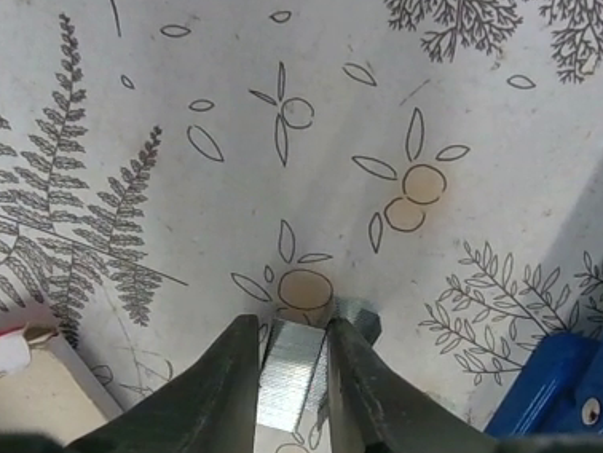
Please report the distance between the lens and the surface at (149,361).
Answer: 15.6 cm
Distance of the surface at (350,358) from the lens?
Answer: 11.4 cm
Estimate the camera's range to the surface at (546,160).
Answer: 13.5 cm
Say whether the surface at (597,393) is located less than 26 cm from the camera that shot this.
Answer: yes
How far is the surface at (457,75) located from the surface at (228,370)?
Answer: 7.4 cm
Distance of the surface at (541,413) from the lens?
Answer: 14.7 cm
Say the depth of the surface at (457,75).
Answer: 12.9 cm
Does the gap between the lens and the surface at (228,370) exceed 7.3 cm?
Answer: yes
